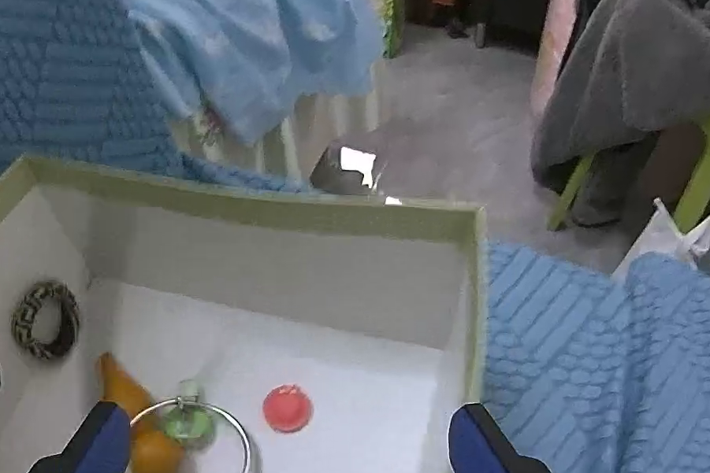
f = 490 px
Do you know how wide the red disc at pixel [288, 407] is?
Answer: Maybe 1.0 inches.
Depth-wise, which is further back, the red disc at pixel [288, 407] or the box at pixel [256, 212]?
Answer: the red disc
